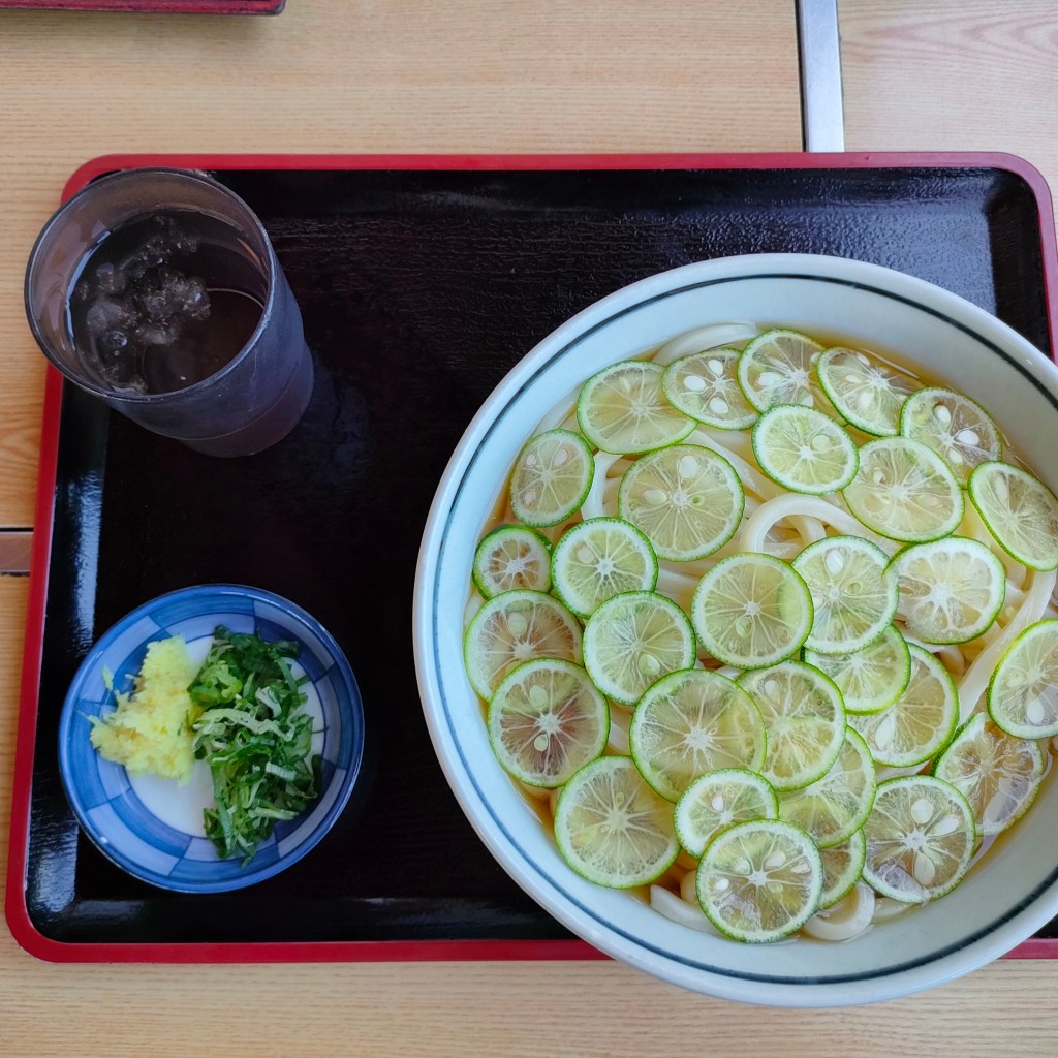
Q: So how far away from us is the citrus slice with green rind @ (x=694, y=730) in this picture in inches? Round it.
A: Around 15 inches
Q: Estimate the distance between the camera and the point at (x=297, y=178). (Unit: inches) Round it.
A: Around 18 inches
Q: So how far away from us is the blue checkered pattern dish @ (x=121, y=796) in this picture in inches? Round it.
A: Around 16 inches
Q: Where along the depth axis is the grated ginger, counting from the camera in inches? Round it.
A: Around 16 inches
Q: Is the point at (x=967, y=495) less than 7 inches from the camera? Return a boolean.
A: False
Q: Estimate the distance between the camera and the glass of dark beverage @ (x=172, y=310). (Unit: inches) Round it.
A: Around 17 inches
Q: Does the gap between the lens and the point at (x=403, y=859) exceed 9 inches? Return a boolean.
A: True
